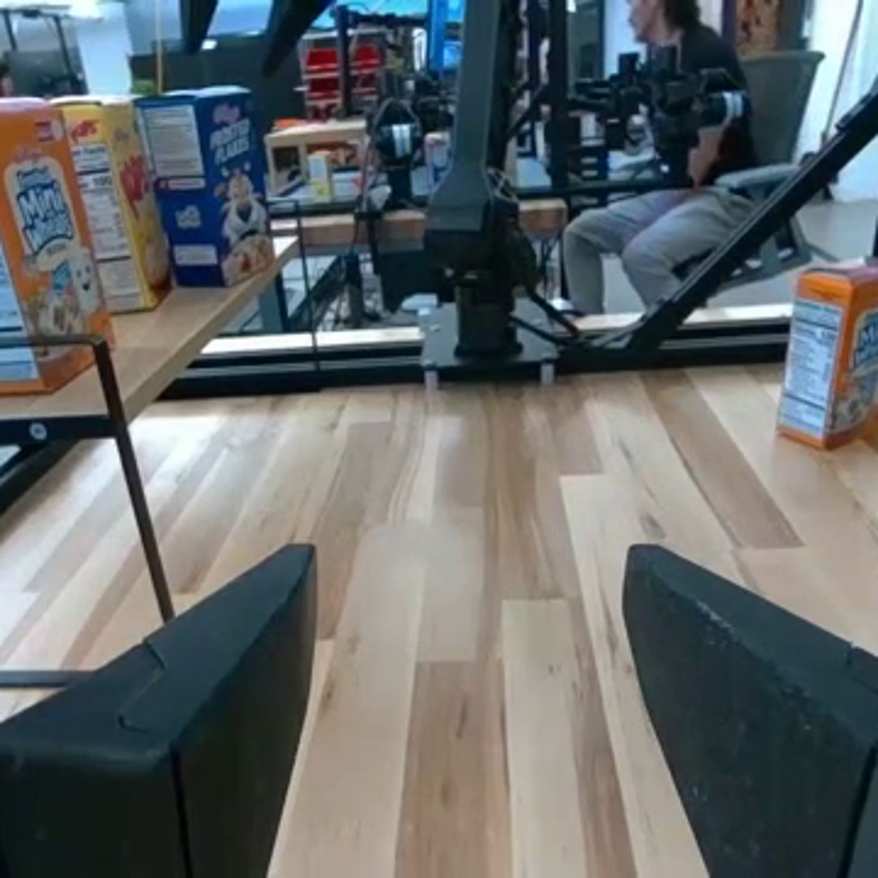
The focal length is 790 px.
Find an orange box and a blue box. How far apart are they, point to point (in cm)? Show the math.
Orange box: pixel (852, 320), depth ≈ 51.6 cm
Blue box: pixel (196, 123), depth ≈ 49.5 cm
Difference in the image plane ≈ 44.2 cm
Depth difference = 51.6 − 49.5 = 2.1 cm
Total distance = √(difference in the image plane² + depth difference²) = √(44.2² + 2.1²) = 44.2 cm
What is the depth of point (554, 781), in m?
0.322
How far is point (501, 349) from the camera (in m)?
0.739
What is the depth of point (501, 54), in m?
0.660
